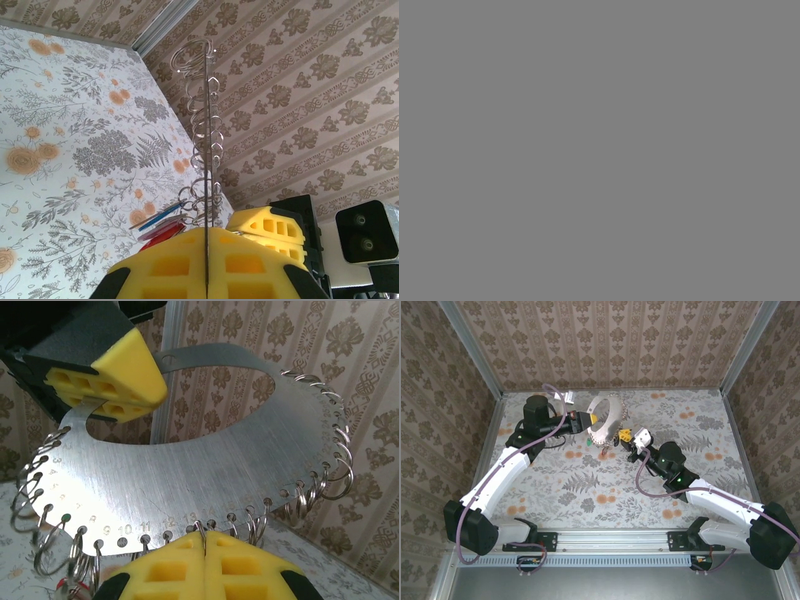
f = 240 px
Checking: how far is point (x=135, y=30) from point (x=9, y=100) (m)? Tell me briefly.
Approximately 0.482 m.

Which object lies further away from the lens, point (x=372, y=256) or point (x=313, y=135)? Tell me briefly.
Point (x=313, y=135), I'd say.

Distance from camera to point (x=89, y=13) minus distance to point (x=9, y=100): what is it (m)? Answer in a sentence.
It's 0.202 m deeper.

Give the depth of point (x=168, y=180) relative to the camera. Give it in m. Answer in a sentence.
Point (x=168, y=180) sits about 0.609 m away.

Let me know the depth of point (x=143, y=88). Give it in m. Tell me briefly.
Maybe 0.725 m.

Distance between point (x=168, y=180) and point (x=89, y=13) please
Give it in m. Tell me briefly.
Around 0.461 m.

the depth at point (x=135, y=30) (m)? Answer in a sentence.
It's 0.762 m away.

